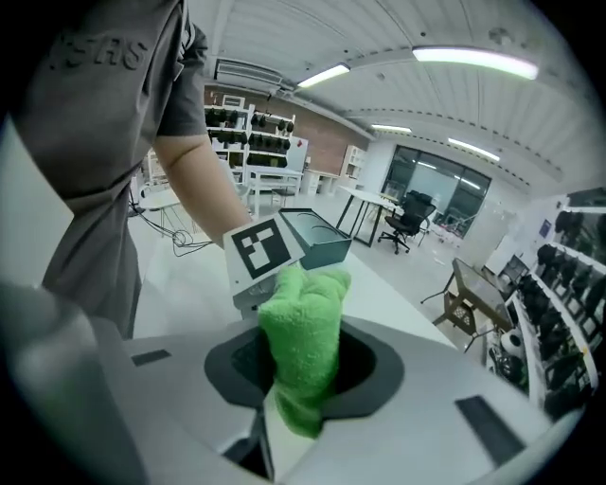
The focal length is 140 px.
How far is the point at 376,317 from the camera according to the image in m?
0.286

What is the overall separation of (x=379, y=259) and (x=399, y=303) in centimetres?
182.3

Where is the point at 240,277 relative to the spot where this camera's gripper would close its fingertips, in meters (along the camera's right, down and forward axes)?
(-0.060, -0.019, 0.027)

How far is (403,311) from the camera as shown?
1.018 ft

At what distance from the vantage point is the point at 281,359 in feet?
0.229

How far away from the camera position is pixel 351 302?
12.38 inches

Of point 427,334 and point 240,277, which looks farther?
point 427,334

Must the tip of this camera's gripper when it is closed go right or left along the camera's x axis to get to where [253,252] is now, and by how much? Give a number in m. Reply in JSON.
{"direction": "left", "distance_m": 0.049}

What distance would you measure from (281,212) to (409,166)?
6.084 metres

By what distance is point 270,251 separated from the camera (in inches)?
5.94

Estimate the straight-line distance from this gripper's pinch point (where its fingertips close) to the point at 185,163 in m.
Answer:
0.249

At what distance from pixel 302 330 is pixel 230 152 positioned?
3481 mm

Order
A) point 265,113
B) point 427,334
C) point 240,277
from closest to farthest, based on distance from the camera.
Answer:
point 240,277, point 427,334, point 265,113

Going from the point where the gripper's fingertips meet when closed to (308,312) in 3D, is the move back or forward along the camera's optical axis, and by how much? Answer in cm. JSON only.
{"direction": "back", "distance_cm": 3.8}

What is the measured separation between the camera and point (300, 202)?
3.444 metres

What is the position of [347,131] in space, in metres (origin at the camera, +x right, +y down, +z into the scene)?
(1.446, -3.991, 4.246)

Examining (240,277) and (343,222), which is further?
(343,222)

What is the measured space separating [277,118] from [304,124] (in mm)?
1157

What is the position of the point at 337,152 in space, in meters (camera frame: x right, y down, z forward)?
(1.064, -3.181, 4.517)

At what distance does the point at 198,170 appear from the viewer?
0.554 ft

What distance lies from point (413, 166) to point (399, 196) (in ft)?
4.164

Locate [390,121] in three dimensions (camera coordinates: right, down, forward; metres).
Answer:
(2.442, -3.565, 3.094)

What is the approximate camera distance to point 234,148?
2.475m

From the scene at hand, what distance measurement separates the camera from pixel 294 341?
0.067 meters

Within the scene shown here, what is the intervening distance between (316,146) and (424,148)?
3800 mm

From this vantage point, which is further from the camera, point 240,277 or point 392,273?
point 392,273

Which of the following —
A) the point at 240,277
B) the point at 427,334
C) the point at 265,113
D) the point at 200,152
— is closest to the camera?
the point at 240,277
